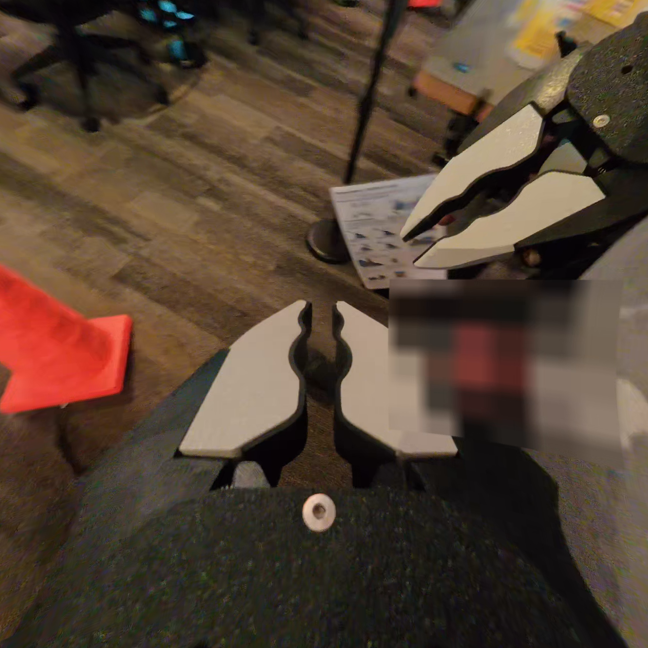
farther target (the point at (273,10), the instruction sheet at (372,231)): the point at (273,10)
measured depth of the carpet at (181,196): 1.27 meters
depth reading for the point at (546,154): 0.16 meters
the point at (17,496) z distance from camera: 0.77 meters
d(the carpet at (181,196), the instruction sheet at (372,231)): 0.98 meters
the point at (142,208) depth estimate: 1.21 meters
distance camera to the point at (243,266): 1.17 meters
